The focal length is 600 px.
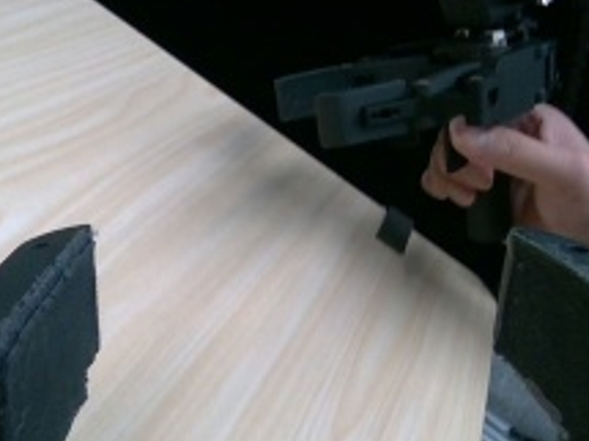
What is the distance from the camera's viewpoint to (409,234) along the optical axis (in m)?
0.40

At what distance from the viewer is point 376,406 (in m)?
0.28

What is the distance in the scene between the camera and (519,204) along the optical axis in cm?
33.8

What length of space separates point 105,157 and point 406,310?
0.19 m

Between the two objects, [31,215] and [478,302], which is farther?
[478,302]

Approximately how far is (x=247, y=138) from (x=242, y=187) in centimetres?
5.6

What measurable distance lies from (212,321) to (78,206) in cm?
8.2

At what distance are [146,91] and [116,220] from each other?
0.13 m

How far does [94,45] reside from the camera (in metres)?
0.38

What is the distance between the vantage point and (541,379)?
0.289 ft

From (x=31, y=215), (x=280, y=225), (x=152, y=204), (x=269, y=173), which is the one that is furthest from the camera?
(x=269, y=173)

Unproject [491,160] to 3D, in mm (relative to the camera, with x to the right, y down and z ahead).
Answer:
(95, -29, 298)

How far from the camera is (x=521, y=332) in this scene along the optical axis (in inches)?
3.62

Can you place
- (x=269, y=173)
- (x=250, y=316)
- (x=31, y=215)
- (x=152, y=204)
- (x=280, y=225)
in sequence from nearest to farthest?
(x=31, y=215) → (x=250, y=316) → (x=152, y=204) → (x=280, y=225) → (x=269, y=173)

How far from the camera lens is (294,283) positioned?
30.9 cm

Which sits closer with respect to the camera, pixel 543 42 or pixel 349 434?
pixel 349 434

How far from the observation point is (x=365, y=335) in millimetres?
307

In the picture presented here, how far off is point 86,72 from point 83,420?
0.23 metres

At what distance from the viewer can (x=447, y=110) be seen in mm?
266

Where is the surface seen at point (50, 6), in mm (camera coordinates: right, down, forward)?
(-165, -144, 389)

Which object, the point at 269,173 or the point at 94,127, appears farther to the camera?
the point at 269,173

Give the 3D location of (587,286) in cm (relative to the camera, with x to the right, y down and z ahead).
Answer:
(3.8, 0.9, 8.0)

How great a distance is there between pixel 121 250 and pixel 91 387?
2.87 inches
